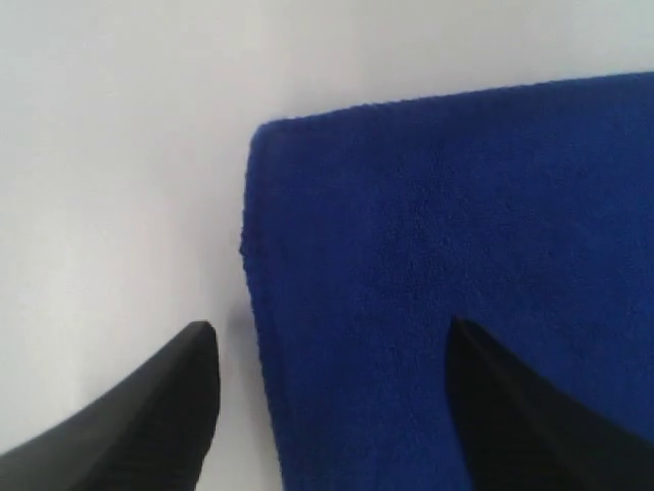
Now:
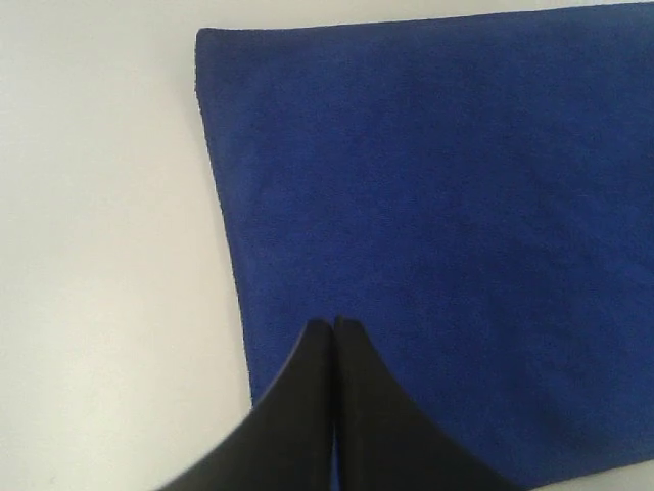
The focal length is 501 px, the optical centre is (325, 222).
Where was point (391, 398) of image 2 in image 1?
on the gripper
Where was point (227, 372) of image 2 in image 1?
out of view
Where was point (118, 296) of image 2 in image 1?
out of view
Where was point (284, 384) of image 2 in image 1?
on the gripper
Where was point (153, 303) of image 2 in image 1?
out of view
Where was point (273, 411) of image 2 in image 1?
on the gripper
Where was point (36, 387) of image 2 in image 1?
out of view
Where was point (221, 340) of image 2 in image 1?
out of view
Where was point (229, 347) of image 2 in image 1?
out of view
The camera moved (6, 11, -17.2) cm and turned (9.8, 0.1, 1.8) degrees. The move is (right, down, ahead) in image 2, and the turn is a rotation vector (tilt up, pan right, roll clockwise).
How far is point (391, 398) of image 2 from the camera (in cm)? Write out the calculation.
Match in image 1: it moves with the camera, so can't triangulate
Depth by eye ≈ 8.3 cm
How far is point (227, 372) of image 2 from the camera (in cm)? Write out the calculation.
Match in image 1: out of view, so can't triangulate
Depth by eye ≈ 27.4 cm
